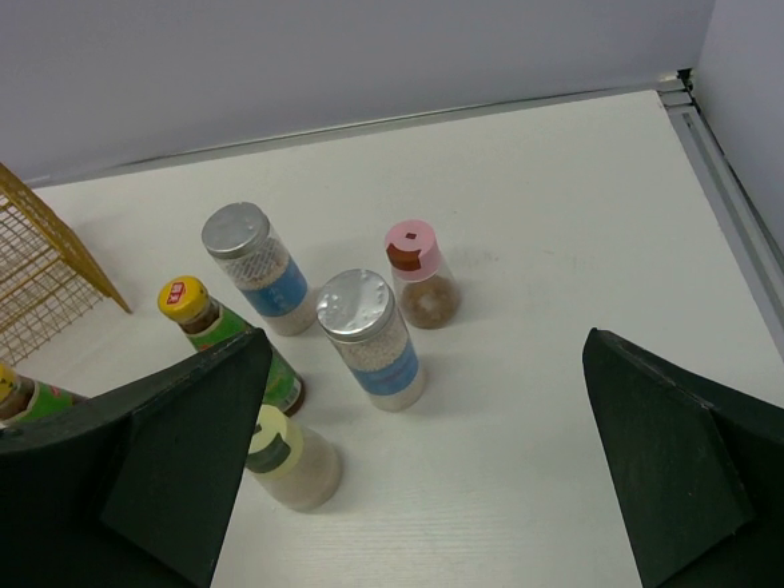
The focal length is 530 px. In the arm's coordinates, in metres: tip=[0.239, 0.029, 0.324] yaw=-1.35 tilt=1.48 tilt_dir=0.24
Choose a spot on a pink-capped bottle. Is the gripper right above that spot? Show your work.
Pink-capped bottle: pixel (425, 274)
Spot straight below the gripper: (500, 532)
Error right in the image ≈ -0.046 m
Error up in the image ≈ 0.198 m
Image right, in the arm's axes = (cos(yaw), sin(yaw)) = (cos(-1.35), sin(-1.35)) = (0.219, -0.976)
Image up, in the arm's axes = (-sin(yaw), cos(yaw)) = (0.976, 0.219)
Move = error right × image right + error up × image up = -0.046 × (0.219, -0.976) + 0.198 × (0.976, 0.219) = (0.183, 0.088) m
Target = tip + move = (0.239, 0.029) + (0.183, 0.088) = (0.422, 0.117) m
Length of the move = √(0.183² + 0.088²) = 0.203 m
Lined up (within 0.02 m)? 0.203 ≥ 0.02, so no
